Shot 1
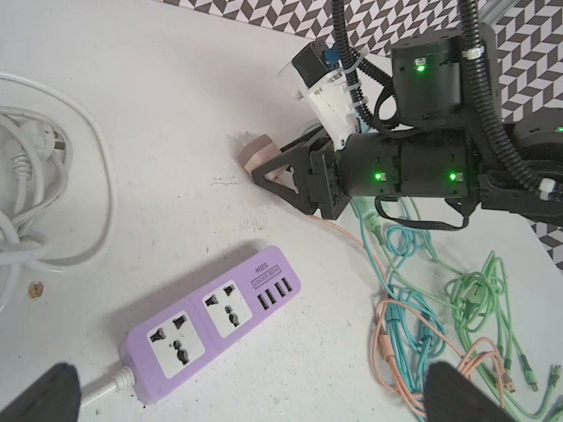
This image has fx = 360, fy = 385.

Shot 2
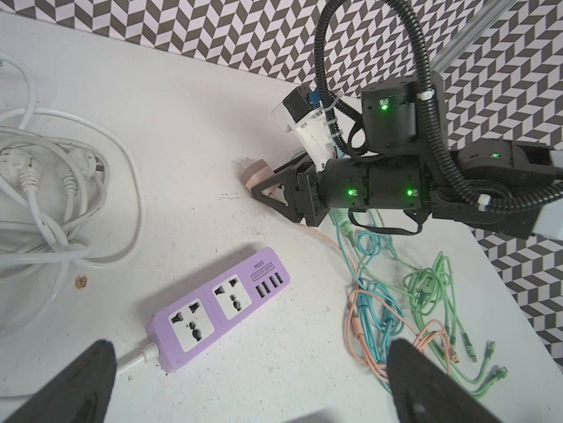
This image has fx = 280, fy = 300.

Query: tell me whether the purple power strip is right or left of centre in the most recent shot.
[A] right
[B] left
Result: [B] left
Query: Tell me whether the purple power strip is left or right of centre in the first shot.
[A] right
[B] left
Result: [B] left
